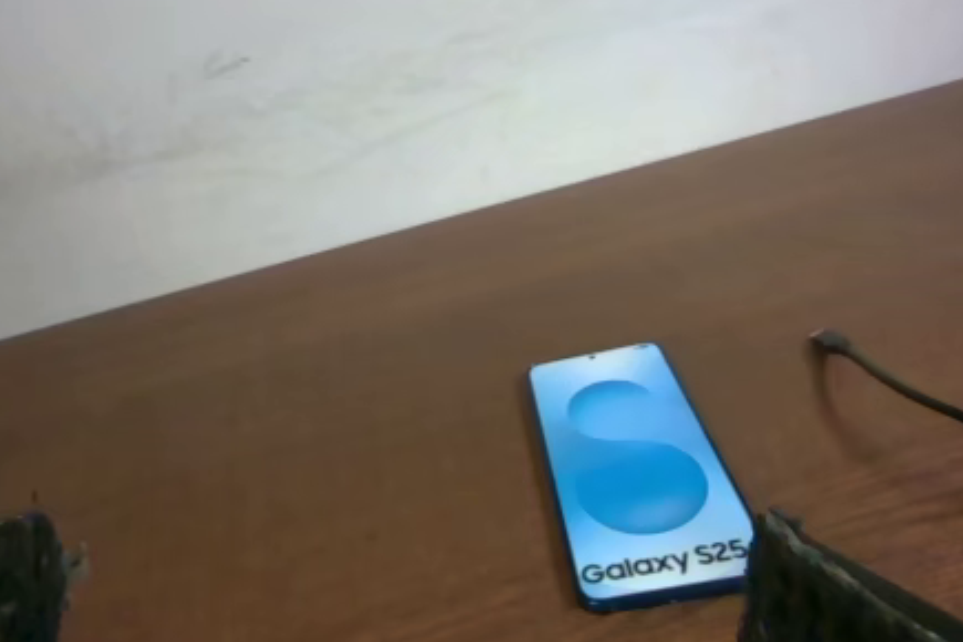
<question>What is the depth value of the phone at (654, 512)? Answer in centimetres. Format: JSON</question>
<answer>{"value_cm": 30.1}</answer>
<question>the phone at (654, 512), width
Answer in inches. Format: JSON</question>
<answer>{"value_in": 2.9}</answer>
